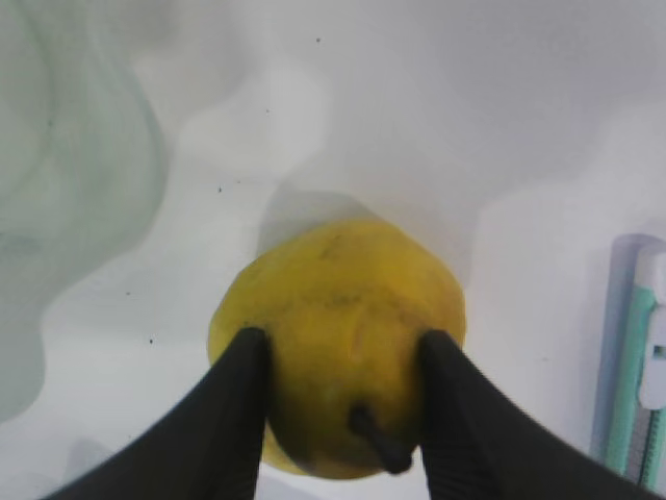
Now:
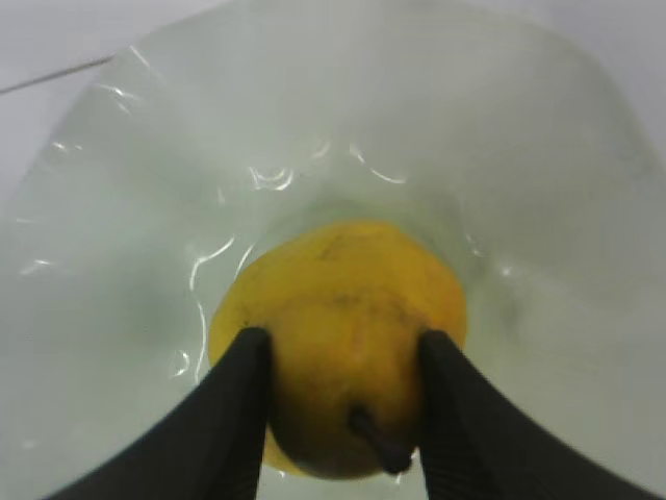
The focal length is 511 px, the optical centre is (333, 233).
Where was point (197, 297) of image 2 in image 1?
out of view
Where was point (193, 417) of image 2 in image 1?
on the gripper
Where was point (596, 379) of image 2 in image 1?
[186, 56]
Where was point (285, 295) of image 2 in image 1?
moved
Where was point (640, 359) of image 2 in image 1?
[220, 17]
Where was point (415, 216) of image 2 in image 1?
out of view
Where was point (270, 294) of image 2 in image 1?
moved
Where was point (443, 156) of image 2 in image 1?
out of view
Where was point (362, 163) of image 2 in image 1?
out of view
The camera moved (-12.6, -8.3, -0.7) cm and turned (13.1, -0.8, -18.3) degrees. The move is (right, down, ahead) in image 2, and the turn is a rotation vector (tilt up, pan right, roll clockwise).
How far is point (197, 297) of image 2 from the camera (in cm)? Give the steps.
Same point in image 1: out of view, so can't triangulate
Depth ≈ 20.5 cm
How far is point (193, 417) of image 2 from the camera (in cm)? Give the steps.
Same point in image 1: it moves with the camera, so can't triangulate
Depth ≈ 8.2 cm
